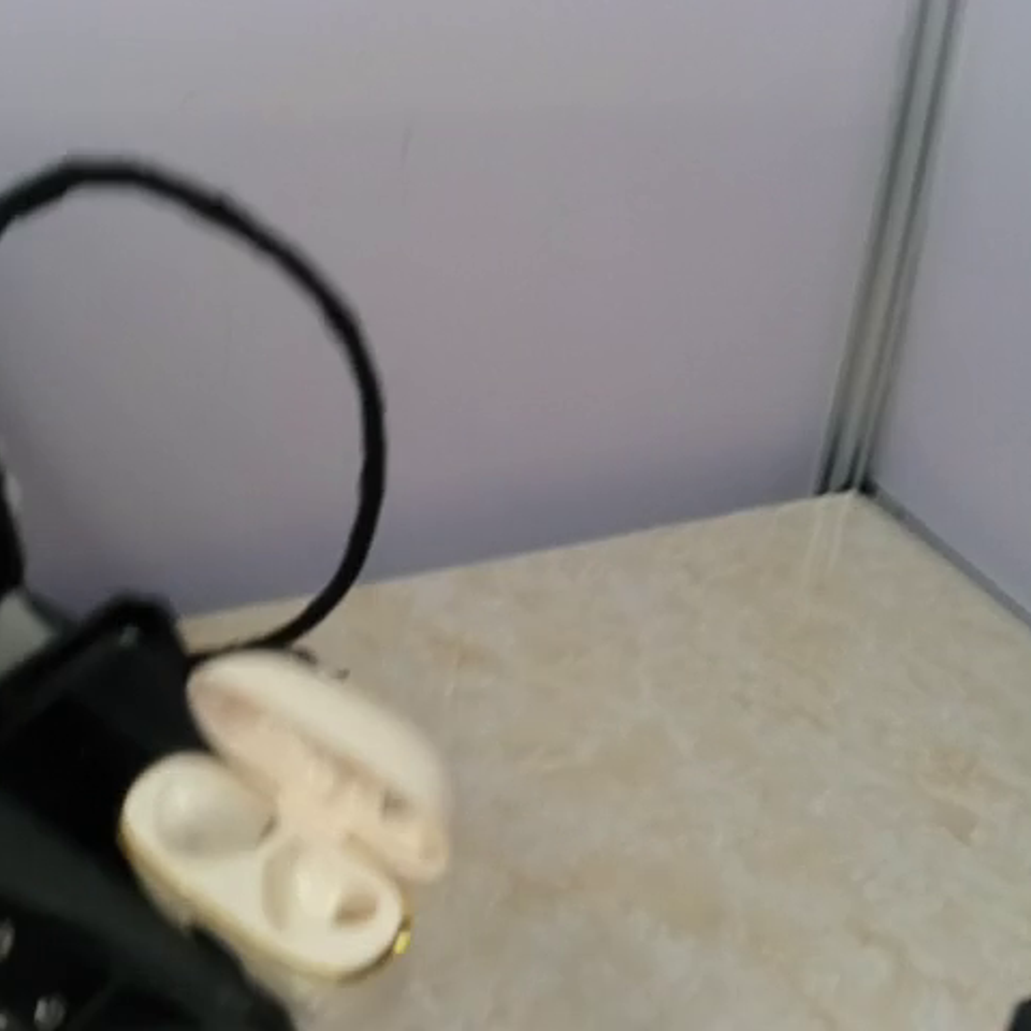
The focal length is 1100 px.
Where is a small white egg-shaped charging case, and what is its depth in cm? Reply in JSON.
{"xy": [282, 843], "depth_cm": 15.9}
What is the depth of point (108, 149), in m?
0.58
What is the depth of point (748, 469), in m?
0.93
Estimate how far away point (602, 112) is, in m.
0.70
